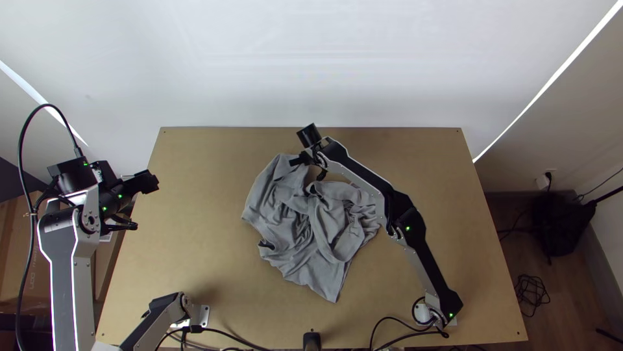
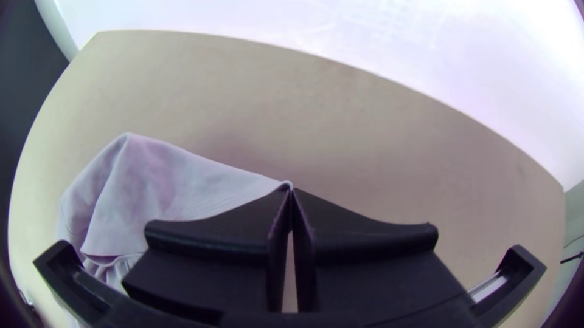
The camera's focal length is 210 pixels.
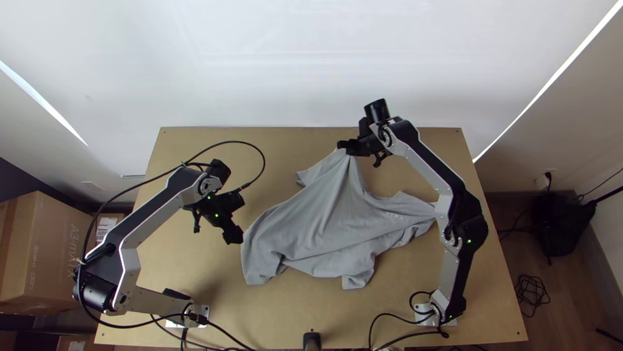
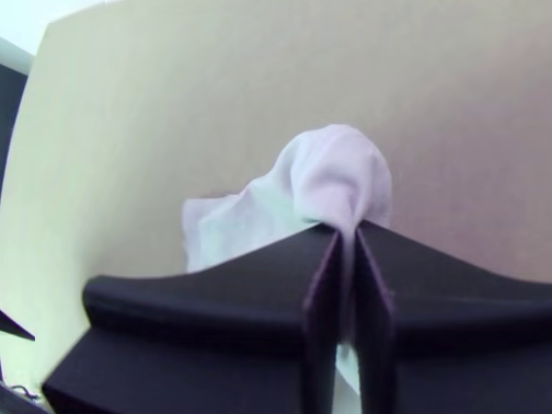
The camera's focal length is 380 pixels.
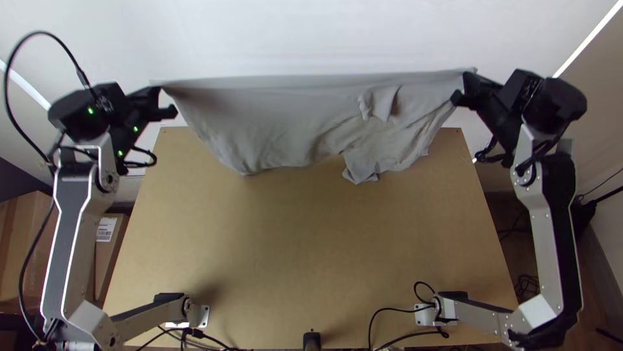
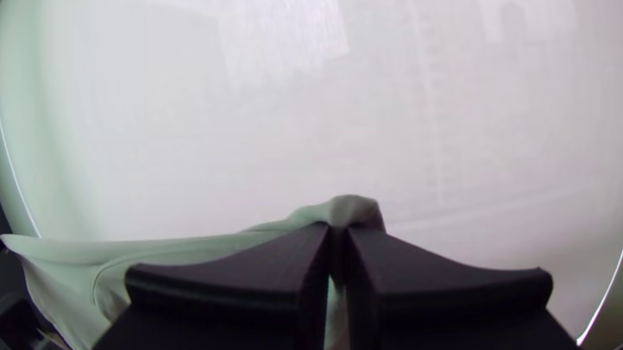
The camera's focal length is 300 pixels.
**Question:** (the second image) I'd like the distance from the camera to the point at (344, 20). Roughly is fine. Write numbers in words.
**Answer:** twenty centimetres

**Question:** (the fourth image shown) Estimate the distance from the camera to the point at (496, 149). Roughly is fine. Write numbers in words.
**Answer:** nineteen centimetres

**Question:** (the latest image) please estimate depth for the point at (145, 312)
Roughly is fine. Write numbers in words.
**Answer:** four centimetres

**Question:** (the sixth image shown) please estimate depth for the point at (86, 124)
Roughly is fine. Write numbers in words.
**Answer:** fifty centimetres

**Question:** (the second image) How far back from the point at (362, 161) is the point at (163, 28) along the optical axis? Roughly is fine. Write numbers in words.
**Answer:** ten centimetres

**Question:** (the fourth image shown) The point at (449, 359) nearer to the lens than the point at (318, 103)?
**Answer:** yes

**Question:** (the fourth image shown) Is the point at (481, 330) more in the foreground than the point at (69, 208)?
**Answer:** yes

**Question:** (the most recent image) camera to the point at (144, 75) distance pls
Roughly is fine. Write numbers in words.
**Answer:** forty-four centimetres

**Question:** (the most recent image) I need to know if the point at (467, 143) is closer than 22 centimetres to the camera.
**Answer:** no

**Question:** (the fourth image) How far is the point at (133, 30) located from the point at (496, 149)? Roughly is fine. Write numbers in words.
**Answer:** forty-one centimetres

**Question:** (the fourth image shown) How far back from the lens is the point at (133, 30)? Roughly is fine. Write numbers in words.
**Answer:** thirty-nine centimetres

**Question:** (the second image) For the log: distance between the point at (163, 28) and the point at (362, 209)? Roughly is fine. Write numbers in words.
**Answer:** thirty-eight centimetres

